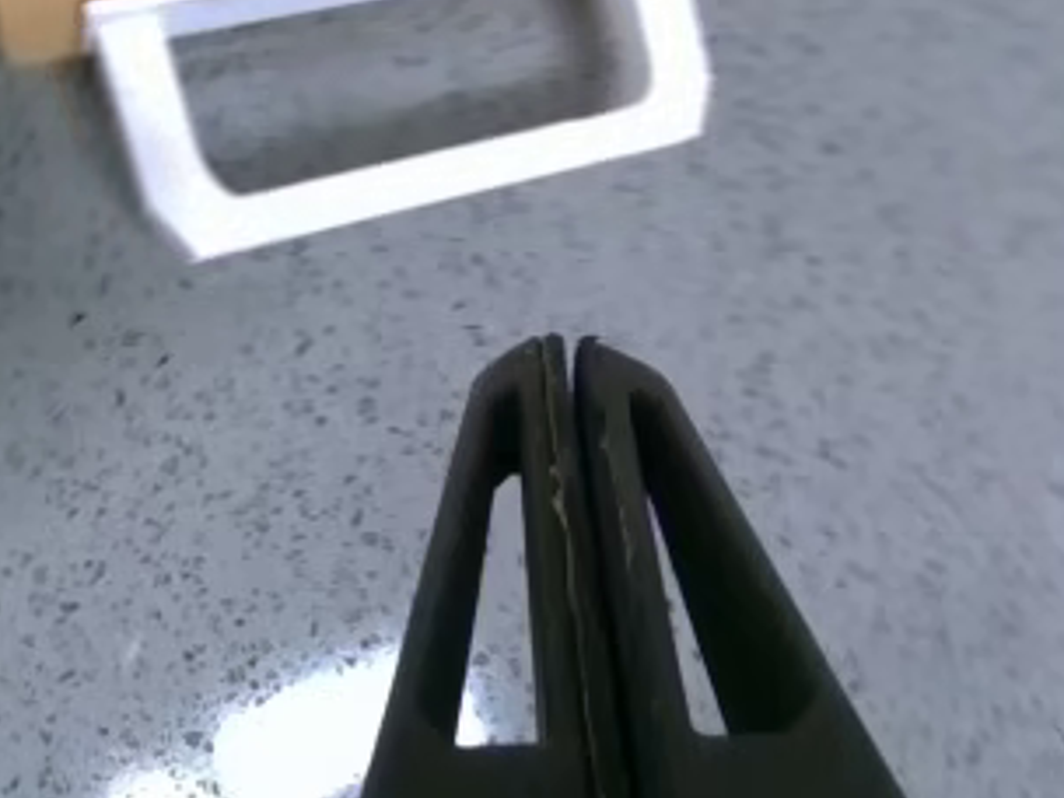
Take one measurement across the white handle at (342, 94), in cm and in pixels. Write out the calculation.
Real size ≈ 14.6 cm
Edges: (122, 133), (698, 32)
Size in the image = √((698 − 122)² + (133 − 32)²) = 585 px
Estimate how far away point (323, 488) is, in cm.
30.6
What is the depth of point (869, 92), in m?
0.360
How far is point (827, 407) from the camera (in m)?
0.358
